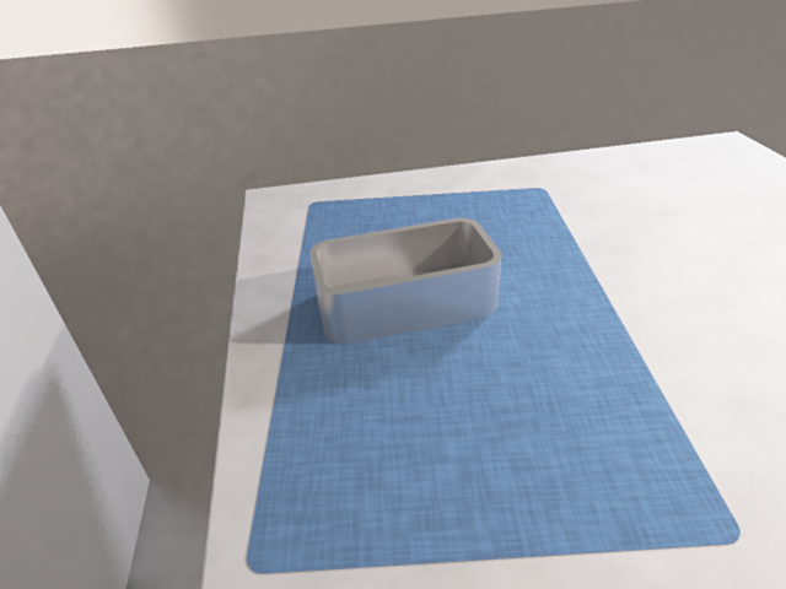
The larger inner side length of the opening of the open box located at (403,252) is 16.1 cm.
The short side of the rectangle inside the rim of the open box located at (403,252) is 8.0 cm.
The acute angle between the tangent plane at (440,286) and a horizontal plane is 90 degrees.
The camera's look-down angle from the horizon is 37 degrees.
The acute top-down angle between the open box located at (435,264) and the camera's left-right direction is 14 degrees.
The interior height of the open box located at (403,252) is 5.2 cm.
